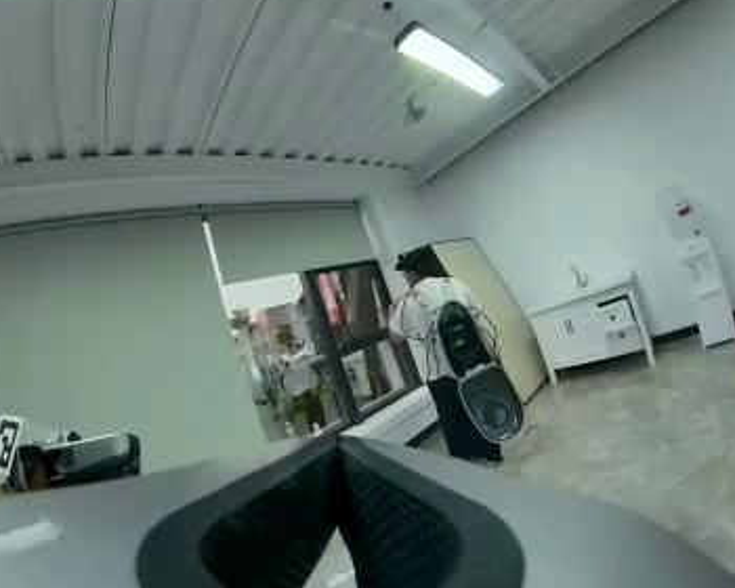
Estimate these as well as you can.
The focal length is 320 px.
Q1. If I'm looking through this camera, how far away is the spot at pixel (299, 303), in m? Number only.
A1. 3.05

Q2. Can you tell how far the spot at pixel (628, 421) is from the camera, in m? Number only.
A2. 1.80

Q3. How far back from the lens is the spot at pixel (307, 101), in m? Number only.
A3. 2.30

